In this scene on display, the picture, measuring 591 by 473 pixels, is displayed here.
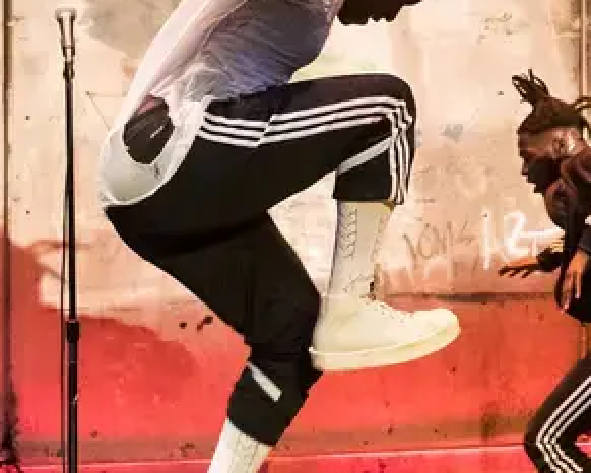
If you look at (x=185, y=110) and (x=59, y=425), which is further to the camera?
(x=59, y=425)

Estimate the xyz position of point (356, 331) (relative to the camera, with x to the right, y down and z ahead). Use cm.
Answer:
(13, 20, 413)

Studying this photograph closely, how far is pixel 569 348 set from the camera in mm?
9651

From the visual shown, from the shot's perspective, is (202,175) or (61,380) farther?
(61,380)

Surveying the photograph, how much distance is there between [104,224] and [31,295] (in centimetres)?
46

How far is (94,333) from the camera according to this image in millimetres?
9188

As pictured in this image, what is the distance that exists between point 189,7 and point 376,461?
5.62 metres

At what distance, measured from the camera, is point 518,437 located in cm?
964

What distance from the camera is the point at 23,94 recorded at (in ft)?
29.9

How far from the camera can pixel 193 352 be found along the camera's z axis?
928 cm

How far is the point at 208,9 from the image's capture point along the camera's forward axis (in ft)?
13.3

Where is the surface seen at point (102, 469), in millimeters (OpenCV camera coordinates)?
(-881, 1070, 9146)

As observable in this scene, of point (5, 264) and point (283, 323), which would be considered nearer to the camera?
point (283, 323)

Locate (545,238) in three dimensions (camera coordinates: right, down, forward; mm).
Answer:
(1210, 9, 9566)

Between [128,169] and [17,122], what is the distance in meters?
5.16

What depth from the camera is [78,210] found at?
9.12 m

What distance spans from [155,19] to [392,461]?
2371 millimetres

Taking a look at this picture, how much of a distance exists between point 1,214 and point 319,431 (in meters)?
1.81

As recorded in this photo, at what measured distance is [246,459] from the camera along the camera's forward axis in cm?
430

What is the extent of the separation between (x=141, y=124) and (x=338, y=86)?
412 millimetres

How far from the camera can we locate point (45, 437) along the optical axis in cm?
917
